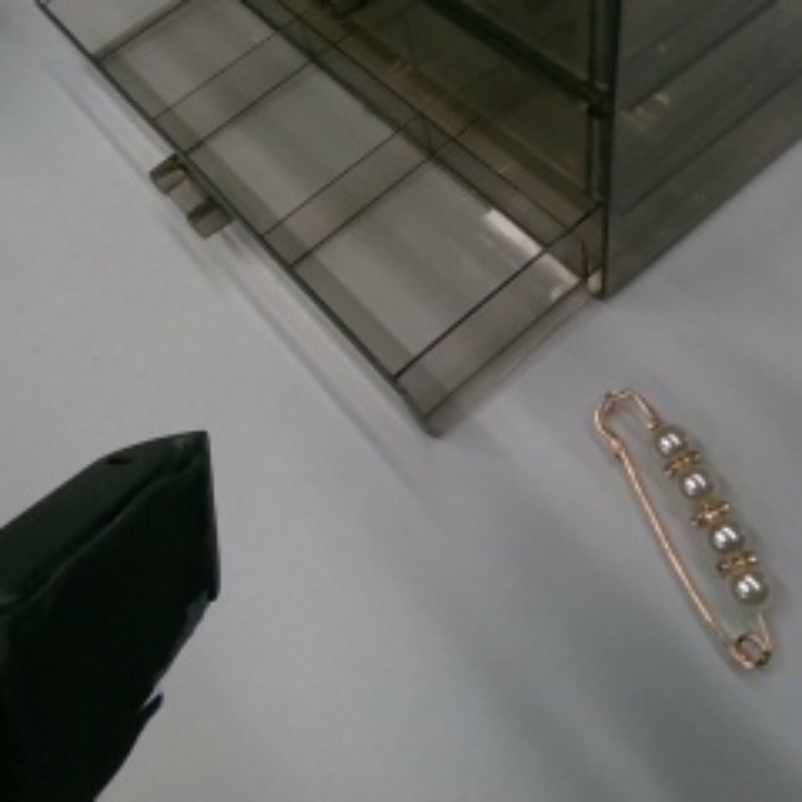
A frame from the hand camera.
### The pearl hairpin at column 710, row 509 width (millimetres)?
19

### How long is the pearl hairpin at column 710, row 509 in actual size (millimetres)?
77

